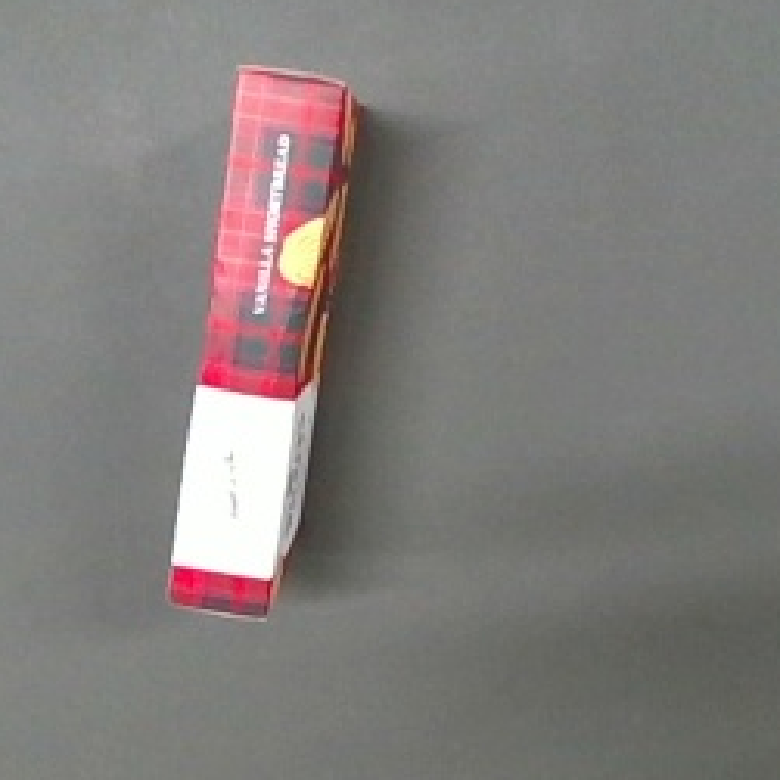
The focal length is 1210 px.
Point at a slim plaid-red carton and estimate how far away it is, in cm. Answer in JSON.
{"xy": [243, 477], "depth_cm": 47.4}
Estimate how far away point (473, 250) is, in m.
0.553
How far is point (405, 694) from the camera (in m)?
0.593
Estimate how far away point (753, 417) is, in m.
0.561
